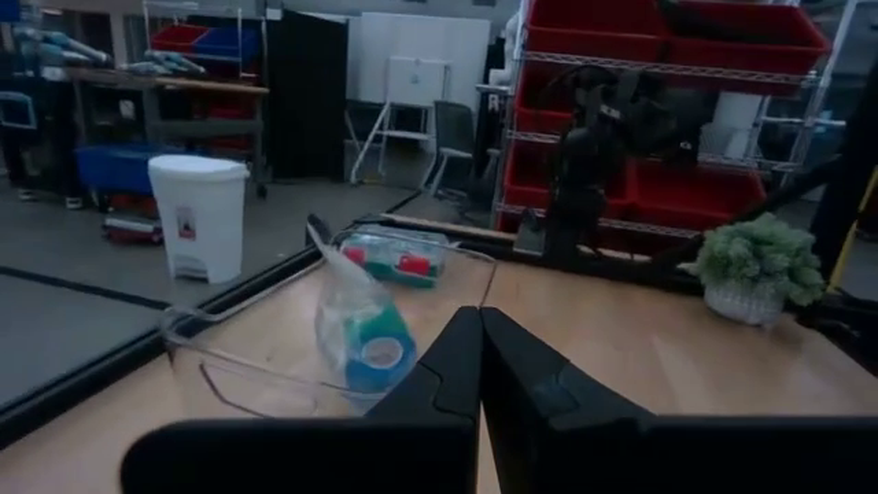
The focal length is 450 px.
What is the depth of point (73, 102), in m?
3.155
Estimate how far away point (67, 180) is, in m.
3.296
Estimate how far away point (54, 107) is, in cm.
314.2
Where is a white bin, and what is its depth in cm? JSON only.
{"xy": [199, 183], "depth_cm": 216.9}
